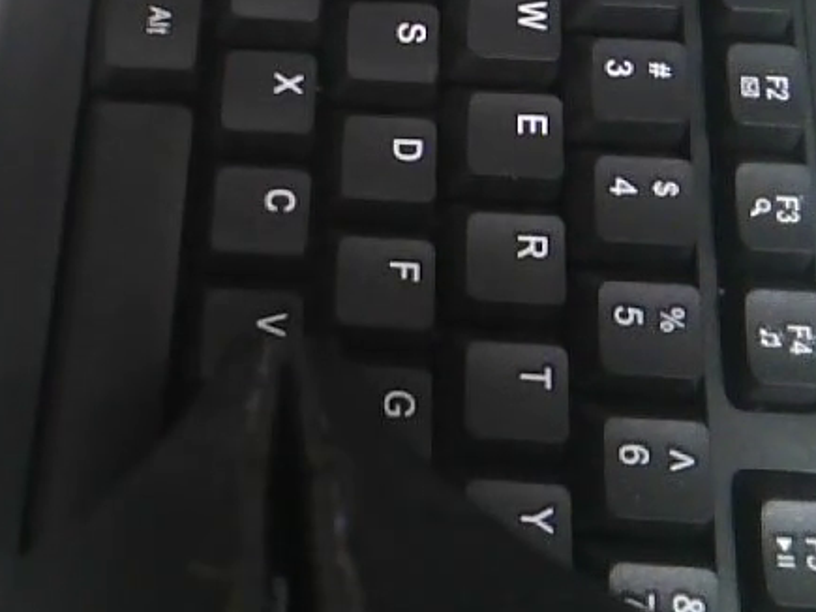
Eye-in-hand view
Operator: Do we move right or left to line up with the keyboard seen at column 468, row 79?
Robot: Right.
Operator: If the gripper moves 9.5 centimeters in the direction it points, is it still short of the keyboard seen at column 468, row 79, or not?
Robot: No.
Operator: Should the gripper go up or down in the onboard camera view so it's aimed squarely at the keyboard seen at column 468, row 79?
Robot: Up.
